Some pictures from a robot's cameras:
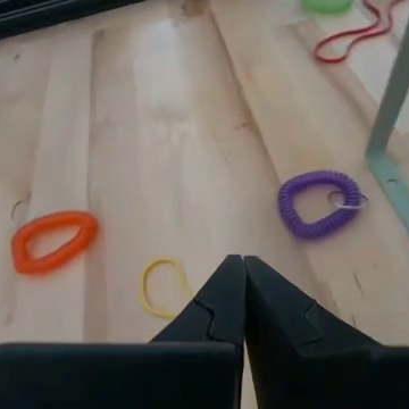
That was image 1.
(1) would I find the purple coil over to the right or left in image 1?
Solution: Right
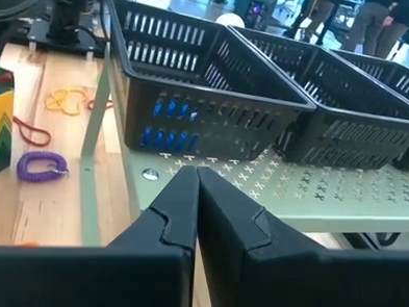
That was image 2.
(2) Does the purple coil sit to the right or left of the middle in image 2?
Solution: Left
